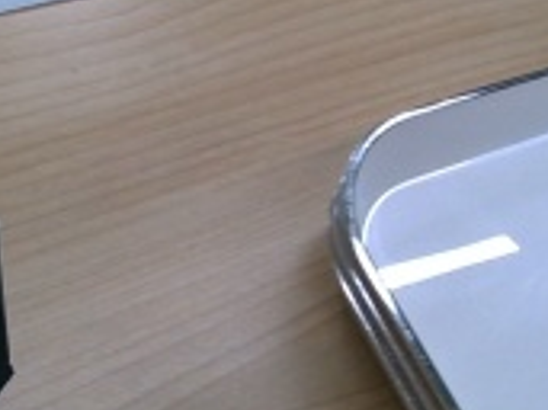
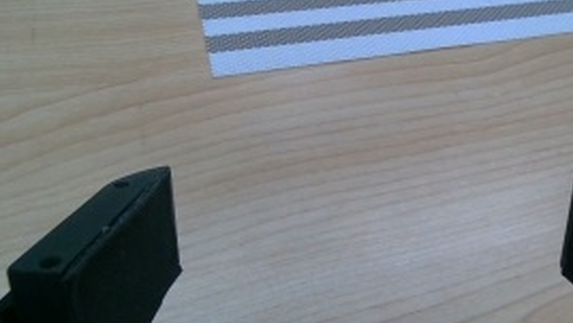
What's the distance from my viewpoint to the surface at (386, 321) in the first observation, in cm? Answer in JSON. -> {"result_cm": 13.2}
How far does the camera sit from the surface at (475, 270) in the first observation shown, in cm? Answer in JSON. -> {"result_cm": 16.9}
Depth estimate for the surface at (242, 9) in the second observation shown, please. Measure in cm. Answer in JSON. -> {"result_cm": 22.7}
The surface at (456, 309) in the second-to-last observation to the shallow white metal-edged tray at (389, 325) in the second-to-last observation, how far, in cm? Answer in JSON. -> {"result_cm": 3.7}
